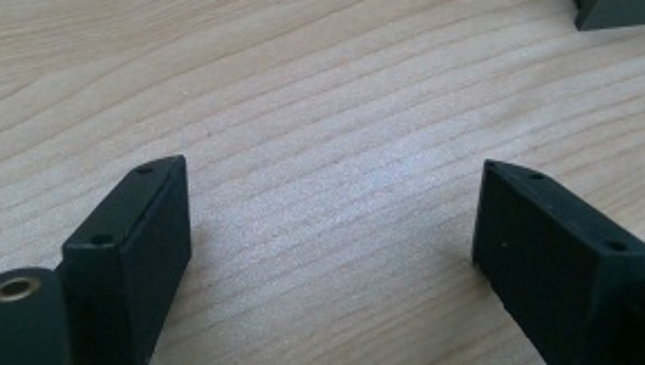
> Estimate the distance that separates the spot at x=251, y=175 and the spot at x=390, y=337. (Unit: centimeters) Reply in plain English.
Roughly 4.9cm.
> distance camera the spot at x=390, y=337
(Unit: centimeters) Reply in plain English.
Depth: 10.4cm.
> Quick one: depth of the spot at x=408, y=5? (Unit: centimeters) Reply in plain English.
Close to 15.0cm.
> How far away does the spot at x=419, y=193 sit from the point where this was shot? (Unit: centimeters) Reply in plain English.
Roughly 12.0cm.
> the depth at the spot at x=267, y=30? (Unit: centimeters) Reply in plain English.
Roughly 14.0cm from the viewpoint.
